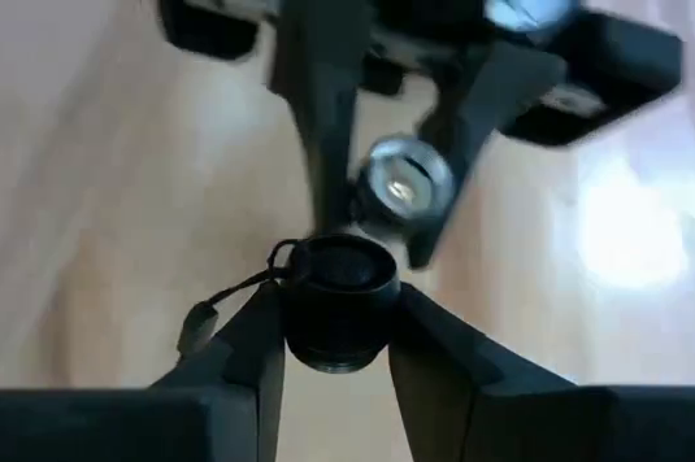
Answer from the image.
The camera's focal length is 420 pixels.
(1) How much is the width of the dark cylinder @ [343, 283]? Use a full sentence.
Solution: Measured across, the dark cylinder @ [343, 283] comes to 2.4 centimeters.
